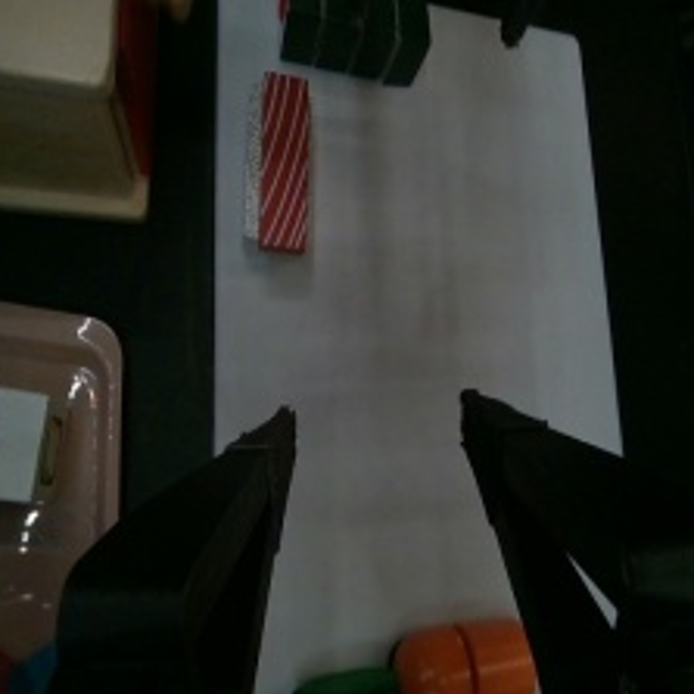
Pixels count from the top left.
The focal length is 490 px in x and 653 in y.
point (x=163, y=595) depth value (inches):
2.8
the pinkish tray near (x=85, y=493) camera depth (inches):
10.4
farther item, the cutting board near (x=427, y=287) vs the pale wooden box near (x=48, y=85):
cutting board
